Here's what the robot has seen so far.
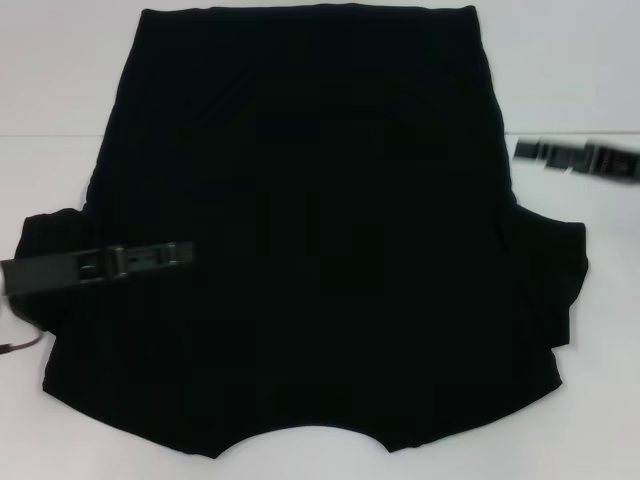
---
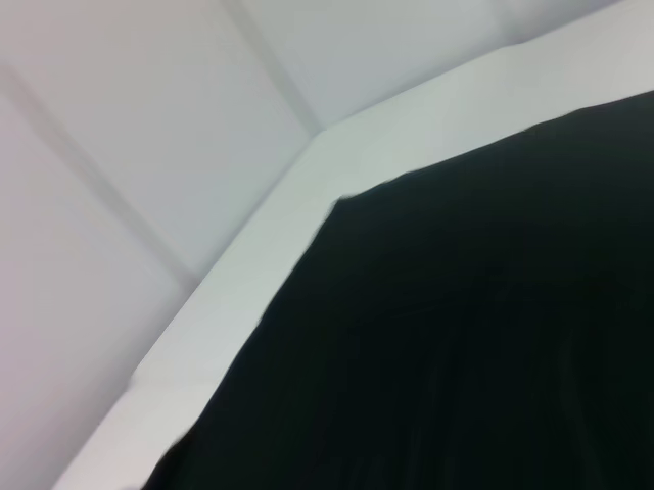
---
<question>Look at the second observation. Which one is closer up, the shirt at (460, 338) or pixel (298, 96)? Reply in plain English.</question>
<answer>The nearer one is the shirt at (460, 338).</answer>
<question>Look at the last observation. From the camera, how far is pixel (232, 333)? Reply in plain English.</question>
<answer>About 77.1 cm from the camera.</answer>
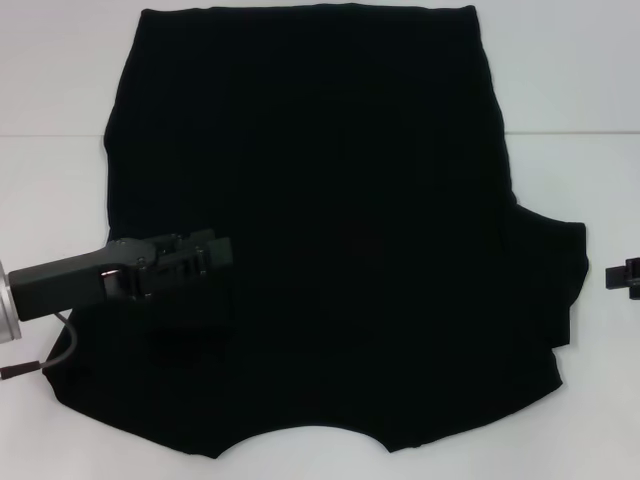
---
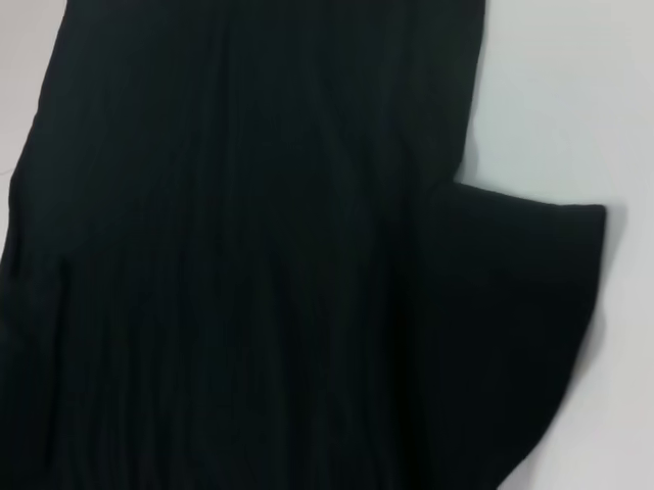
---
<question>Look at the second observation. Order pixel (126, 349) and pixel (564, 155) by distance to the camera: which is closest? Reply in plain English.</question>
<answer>Going with pixel (564, 155).</answer>
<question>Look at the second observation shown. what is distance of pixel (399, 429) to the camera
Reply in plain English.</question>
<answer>Estimated at 45.1 cm.</answer>
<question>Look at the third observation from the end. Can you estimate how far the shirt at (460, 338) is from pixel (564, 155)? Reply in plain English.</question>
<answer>approx 22.8 cm</answer>
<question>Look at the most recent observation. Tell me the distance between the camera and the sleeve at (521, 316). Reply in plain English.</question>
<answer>27.2 cm from the camera.</answer>
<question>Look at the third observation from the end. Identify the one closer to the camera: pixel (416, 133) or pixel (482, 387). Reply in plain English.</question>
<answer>It looks like pixel (482, 387) is nearer.</answer>
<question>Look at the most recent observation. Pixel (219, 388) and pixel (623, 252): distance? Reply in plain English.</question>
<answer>It comes to 23.2 cm.</answer>
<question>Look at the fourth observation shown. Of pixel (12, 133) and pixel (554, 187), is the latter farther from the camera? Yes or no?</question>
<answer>no</answer>
